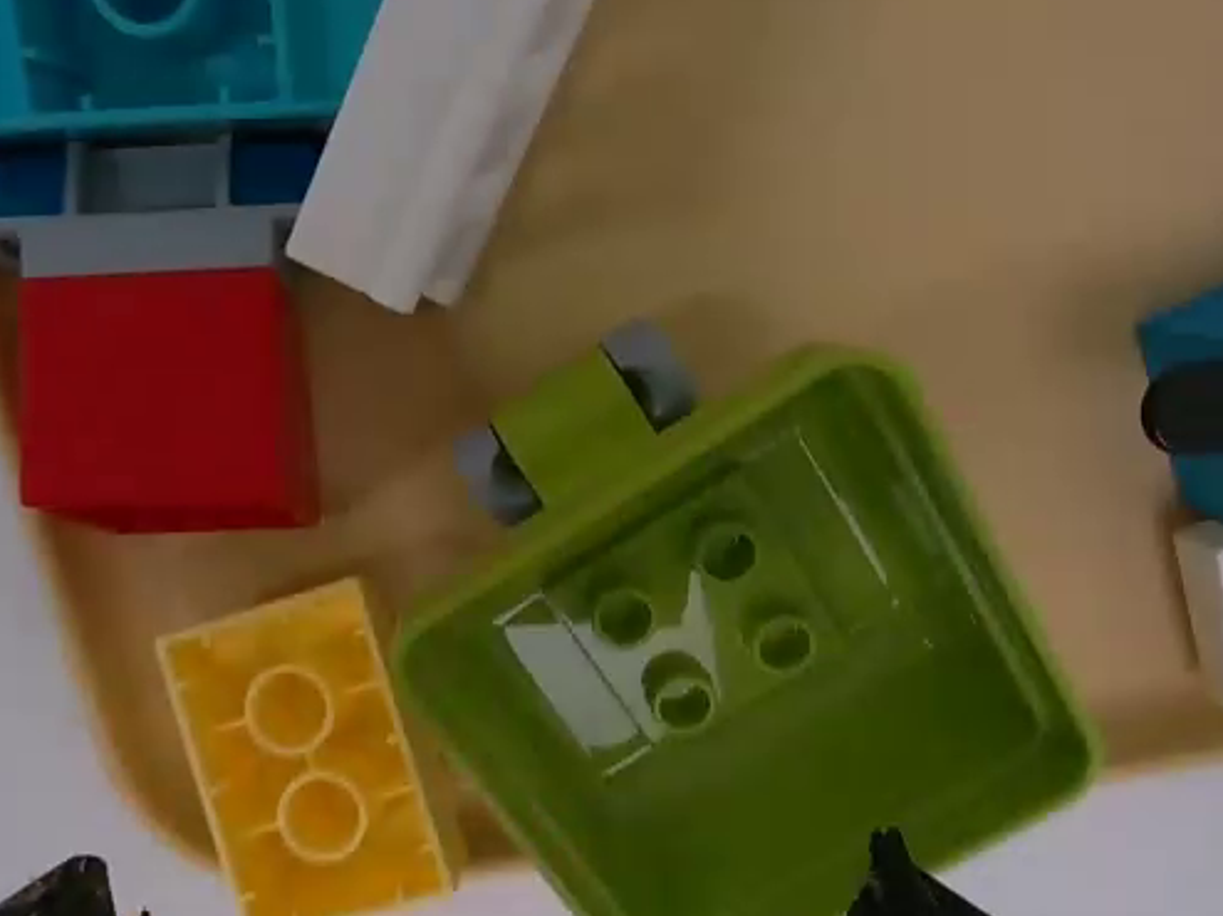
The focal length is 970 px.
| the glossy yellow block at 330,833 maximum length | 5 centimetres |
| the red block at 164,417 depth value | 12 centimetres |
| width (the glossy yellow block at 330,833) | 3 centimetres |
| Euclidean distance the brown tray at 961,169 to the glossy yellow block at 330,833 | 13 centimetres |
